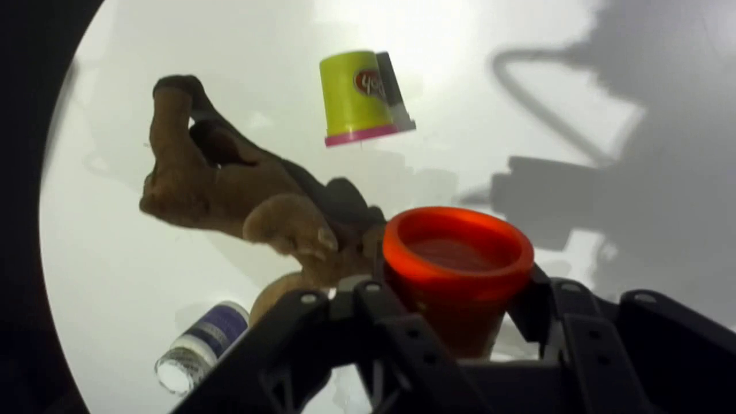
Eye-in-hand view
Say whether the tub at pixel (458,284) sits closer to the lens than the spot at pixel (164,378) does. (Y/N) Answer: Y
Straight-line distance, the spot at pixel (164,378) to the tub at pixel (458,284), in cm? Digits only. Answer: 32.0
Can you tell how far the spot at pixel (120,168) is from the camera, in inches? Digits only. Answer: 15.6
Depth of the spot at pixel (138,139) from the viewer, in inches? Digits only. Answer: 14.9
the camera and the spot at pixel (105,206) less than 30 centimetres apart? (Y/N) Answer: N
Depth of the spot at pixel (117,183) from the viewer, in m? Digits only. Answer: 0.405
